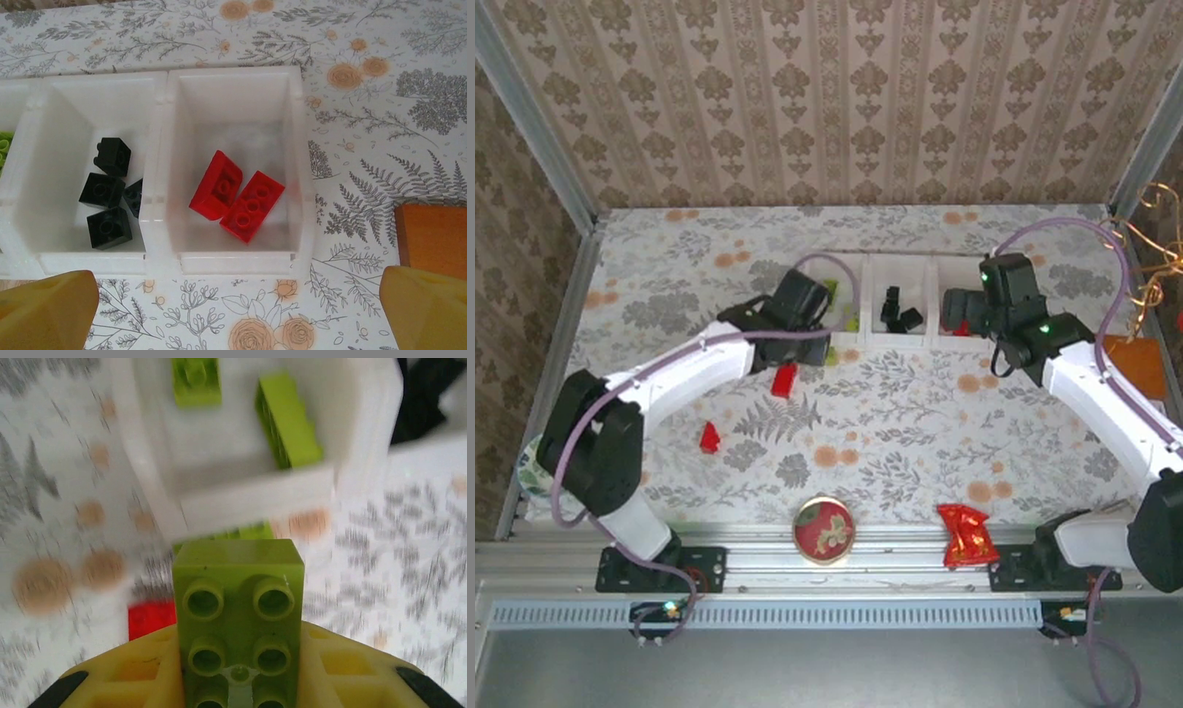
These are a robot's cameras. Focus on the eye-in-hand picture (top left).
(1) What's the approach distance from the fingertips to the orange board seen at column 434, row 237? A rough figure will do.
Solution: Roughly 0.13 m ahead of the tips.
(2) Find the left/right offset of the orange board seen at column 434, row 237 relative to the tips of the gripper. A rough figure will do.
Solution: 0.18 m right, roughly.
